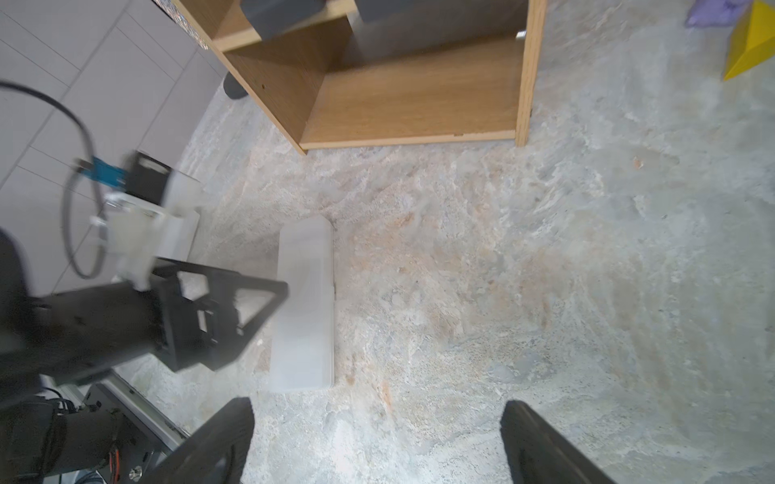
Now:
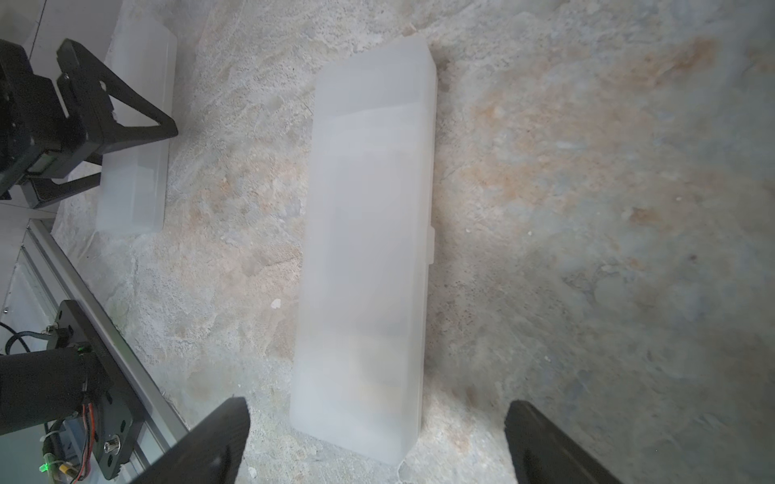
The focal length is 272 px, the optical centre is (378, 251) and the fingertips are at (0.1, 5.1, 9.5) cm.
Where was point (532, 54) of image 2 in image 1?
[364, 217]
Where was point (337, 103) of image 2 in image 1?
[290, 240]
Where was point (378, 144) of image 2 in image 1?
[307, 255]
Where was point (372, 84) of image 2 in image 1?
[304, 232]
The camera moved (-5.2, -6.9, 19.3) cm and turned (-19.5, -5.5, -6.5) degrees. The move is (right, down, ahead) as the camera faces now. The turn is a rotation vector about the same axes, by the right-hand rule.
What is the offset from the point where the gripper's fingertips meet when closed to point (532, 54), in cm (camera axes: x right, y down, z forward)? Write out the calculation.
In image 1: (364, 217)
Lens distortion: small
Corrected for the turn = (364, 217) rotated by (19.5, 5.5, 6.5) degrees = (400, 115)
Disparity in x = 400 - 532 = -132 px
Pixels from centre = 400 - 378 = 22 px
Depth = (focal length × move right - pixels from centre × move ahead) / disparity = (272 × (-5.2) - 22 × 19.3) / (-132) = (-1414.4 - 424.6) / (-132) = -1839 / (-132) = 13.9 cm
Right of the camera ≈ 7.9 cm
Down from the camera ≈ -9.4 cm
Offset = (right, down, depth) - fingertips = (7.9, -9.4, 13.9) - (0.1, 5.1, 9.5) = (7.8, -14.5, 4.4) cm
If I closed now, would that point be between the fingertips? no
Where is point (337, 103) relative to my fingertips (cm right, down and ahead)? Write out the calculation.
In image 1: (290, 240)
Lens distortion: small, but non-square pixels can throw off triangulation
Estimated depth ≈ 16.2 cm
Right of the camera ≈ -2.5 cm
Down from the camera ≈ -8.3 cm
Offset = (right, down, depth) - fingertips = (-2.5, -8.3, 16.2) - (0.1, 5.1, 9.5) = (-2.6, -13.4, 6.7) cm
If I closed now, would that point be between the fingertips? no
